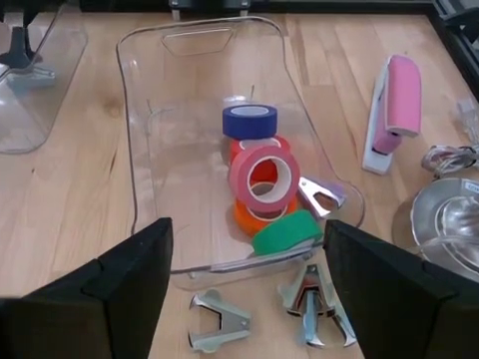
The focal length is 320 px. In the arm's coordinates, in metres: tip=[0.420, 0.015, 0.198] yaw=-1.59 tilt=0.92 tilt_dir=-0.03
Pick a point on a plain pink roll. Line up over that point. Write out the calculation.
Plain pink roll: pixel (272, 200)
Going straight down, the gripper lands at: (230, 323)
Gap right in the picture ~ 0.038 m
Gap up in the picture ~ 0.097 m
Picture right, in the arm's axes = (cos(yaw), sin(yaw)) = (cos(-1.59), sin(-1.59)) = (-0.019, -1.000)
Picture up, in the arm's axes = (-sin(yaw), cos(yaw)) = (1.000, -0.019)
Move = gap right * picture right + gap up * picture up = 0.038 * (-0.019, -1.000) + 0.097 * (1.000, -0.019) = (0.096, -0.040) m
Goal = tip + move = (0.420, 0.015) + (0.096, -0.040) = (0.516, -0.025) m
Distance to move = sqrt(0.096**2 + (-0.040)**2) = 0.104 m
Lined up already (within 0.02 m)? 0.104 >= 0.02, so no
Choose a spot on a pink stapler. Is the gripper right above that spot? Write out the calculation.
Pink stapler: pixel (396, 103)
Going straight down, the gripper lands at: (230, 323)
Gap right in the picture ~ 0.176 m
Gap up in the picture ~ 0.203 m
Picture right, in the arm's axes = (cos(yaw), sin(yaw)) = (cos(-1.59), sin(-1.59)) = (-0.019, -1.000)
Picture up, in the arm's axes = (-sin(yaw), cos(yaw)) = (1.000, -0.019)
Move = gap right * picture right + gap up * picture up = 0.176 * (-0.019, -1.000) + 0.203 * (1.000, -0.019) = (0.200, -0.180) m
Goal = tip + move = (0.420, 0.015) + (0.200, -0.180) = (0.620, -0.165) m
Distance to move = sqrt(0.200**2 + (-0.180)**2) = 0.269 m
Lined up (within 0.02 m)? 0.269 >= 0.02, so no
